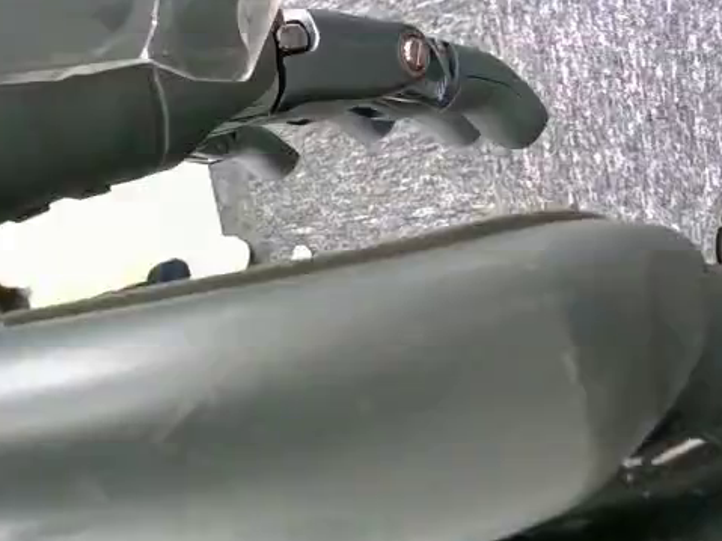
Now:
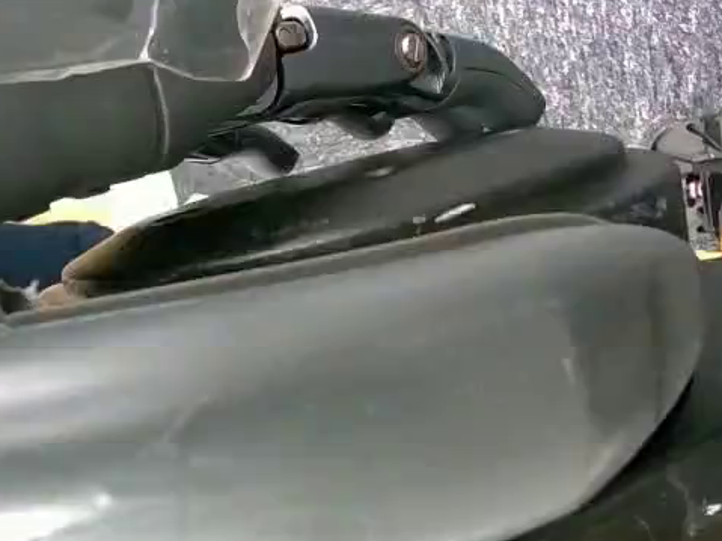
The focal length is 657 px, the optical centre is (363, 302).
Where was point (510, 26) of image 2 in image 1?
[573, 85]
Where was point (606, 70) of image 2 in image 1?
[675, 133]
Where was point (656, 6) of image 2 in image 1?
out of view
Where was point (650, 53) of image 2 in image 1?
out of view
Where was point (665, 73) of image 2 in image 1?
out of view
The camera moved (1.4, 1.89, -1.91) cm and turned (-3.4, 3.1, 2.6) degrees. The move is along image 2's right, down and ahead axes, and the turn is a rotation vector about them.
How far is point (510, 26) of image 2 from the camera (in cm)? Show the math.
In image 1: (573, 85)
Lens distortion: small
Without the rotation = (573, 85) rotated by (3.4, -3.1, -2.6) degrees = (528, 36)
Parallax in x = 528 − 510 = 18 px
Pixels from centre = 528 − 363 = 165 px
Depth = (focal length × move right − pixels from centre × move ahead) ÷ parallax = (657 × 1.4 − 165 × (-1.91)) ÷ 18 = (919.8 − (-315.15)) ÷ 18 = 1234.95 ÷ 18 = 68.6 cm
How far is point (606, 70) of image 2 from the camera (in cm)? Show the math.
In image 1: (675, 133)
Lens distortion: small
Without the rotation = (675, 133) rotated by (3.4, -3.1, -2.6) degrees = (629, 82)
Parallax in x = 629 − 606 = 23 px
Pixels from centre = 629 − 363 = 266 px
Depth = (focal length × move right − pixels from centre × move ahead) ÷ parallax = (657 × 1.4 − 266 × (-1.91)) ÷ 23 = (919.8 − (-508.06)) ÷ 23 = 1427.86 ÷ 23 = 62.1 cm
